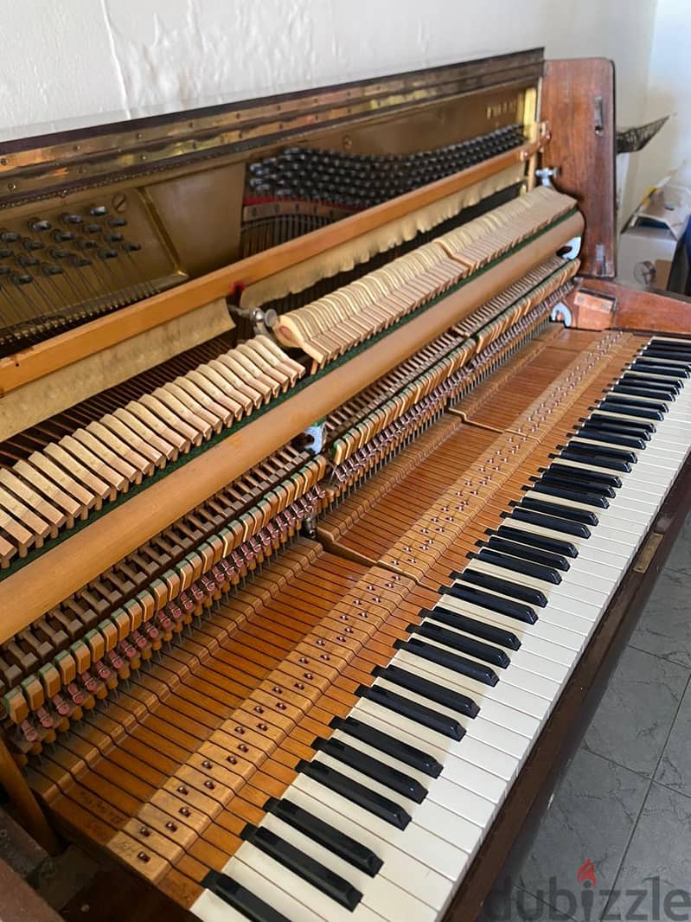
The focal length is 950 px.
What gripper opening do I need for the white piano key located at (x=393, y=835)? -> about 19 millimetres
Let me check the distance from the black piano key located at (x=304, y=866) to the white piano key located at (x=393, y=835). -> about 62 millimetres
